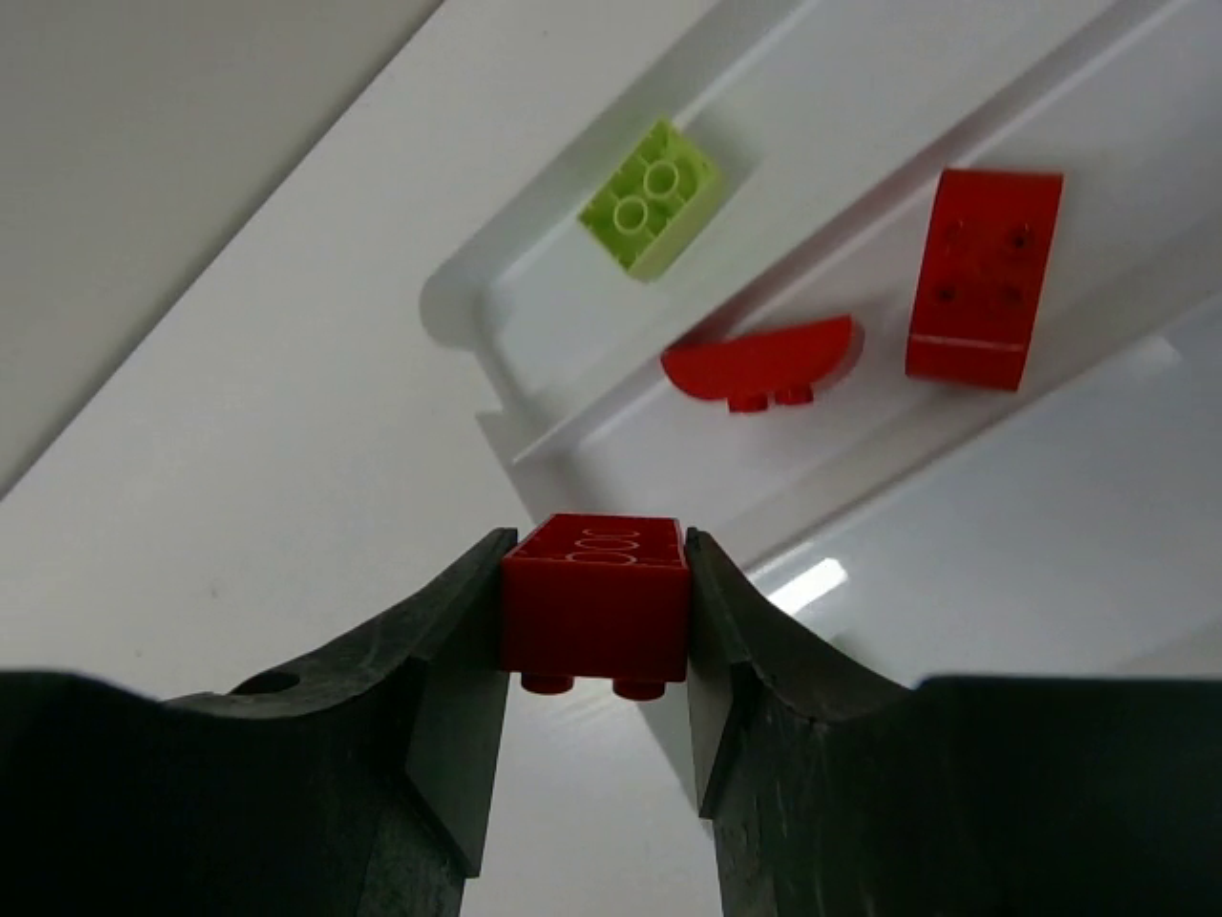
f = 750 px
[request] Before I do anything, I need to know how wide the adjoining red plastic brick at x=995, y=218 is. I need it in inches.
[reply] 1.2 inches
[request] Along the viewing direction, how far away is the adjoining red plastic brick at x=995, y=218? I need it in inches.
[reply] 8.1 inches
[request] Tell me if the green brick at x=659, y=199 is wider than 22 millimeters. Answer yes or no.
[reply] Yes
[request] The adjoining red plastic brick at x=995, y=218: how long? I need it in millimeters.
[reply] 59 millimeters
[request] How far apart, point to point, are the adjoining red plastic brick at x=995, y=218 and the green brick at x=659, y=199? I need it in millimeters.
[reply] 110 millimeters
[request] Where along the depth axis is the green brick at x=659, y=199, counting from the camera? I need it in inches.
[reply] 10.3 inches
